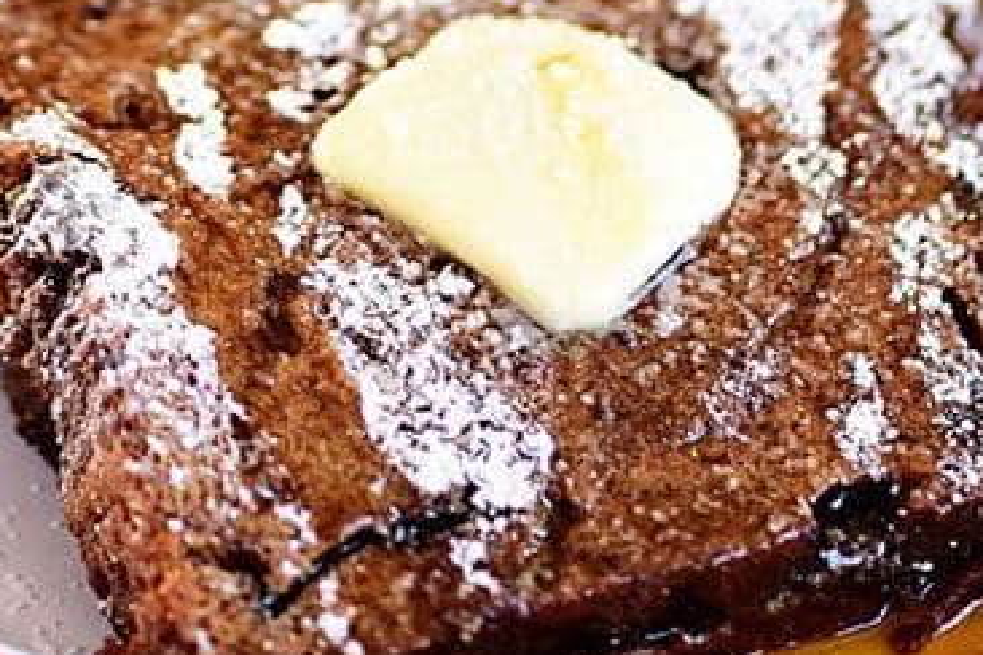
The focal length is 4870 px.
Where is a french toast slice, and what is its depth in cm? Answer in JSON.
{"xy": [390, 366], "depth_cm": 42.1}
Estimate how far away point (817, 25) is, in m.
0.465
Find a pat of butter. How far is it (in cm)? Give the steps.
Pixel: (538, 159)
Edges: (334, 116), (726, 202)
Size in pixels = sqrt((726 - 334)^2 + (202 - 116)^2) = 401 px
True size ≈ 3.6 cm
Depth = focal length * true size / size in pixels = 4870 * 3.6 / 401 = 43.7 cm
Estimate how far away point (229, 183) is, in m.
0.439
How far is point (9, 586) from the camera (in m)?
0.426
